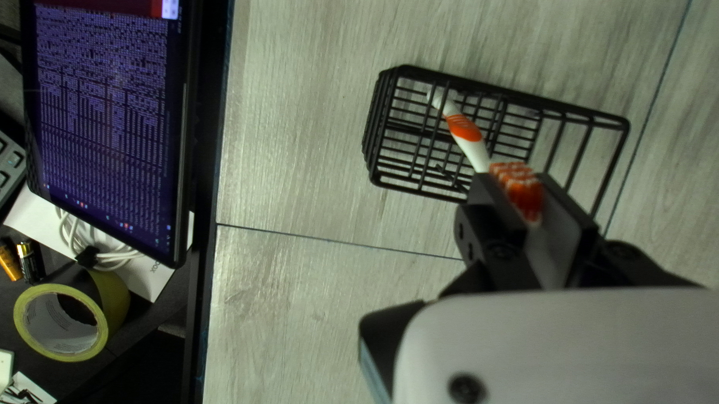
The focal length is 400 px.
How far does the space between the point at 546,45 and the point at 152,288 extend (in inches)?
18.39

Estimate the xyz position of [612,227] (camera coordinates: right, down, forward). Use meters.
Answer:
(0.206, 0.022, 0.324)

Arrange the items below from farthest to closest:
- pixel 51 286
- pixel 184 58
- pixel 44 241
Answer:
pixel 44 241, pixel 51 286, pixel 184 58

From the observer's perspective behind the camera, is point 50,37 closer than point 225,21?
No

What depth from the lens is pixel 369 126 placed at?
281mm

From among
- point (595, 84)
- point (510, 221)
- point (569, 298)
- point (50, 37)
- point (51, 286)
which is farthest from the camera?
point (51, 286)

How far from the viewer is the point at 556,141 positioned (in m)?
0.30

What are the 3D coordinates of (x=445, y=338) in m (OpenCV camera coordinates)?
(0.017, 0.026, 0.076)

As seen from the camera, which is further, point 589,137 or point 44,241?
point 44,241

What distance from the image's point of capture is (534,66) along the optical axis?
0.942ft

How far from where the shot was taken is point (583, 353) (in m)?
0.07

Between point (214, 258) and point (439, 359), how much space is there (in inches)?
11.01

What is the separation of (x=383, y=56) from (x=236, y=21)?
0.336ft

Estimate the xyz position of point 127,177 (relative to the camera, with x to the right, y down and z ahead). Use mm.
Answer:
(-176, -17, 313)

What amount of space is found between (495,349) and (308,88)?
245 millimetres

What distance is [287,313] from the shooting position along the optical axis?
33.5 centimetres

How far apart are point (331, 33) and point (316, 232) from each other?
14.6 centimetres

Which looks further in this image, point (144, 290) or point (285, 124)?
point (144, 290)

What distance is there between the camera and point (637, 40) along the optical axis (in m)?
0.28

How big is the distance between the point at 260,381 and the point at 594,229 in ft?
1.04

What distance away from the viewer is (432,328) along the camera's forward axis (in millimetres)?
78

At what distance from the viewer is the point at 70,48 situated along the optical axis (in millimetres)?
325

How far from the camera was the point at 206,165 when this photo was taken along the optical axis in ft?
0.98
